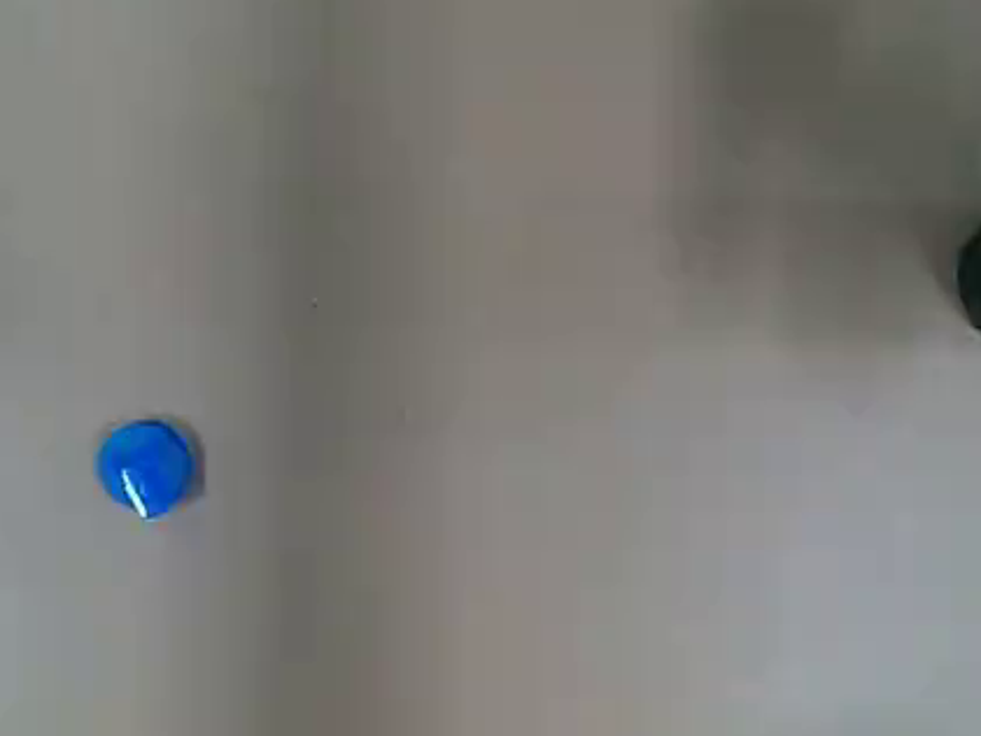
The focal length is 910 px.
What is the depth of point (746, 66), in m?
0.61
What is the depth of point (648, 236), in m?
0.62
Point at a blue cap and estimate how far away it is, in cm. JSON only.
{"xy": [147, 462], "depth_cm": 60.2}
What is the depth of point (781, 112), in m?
0.61
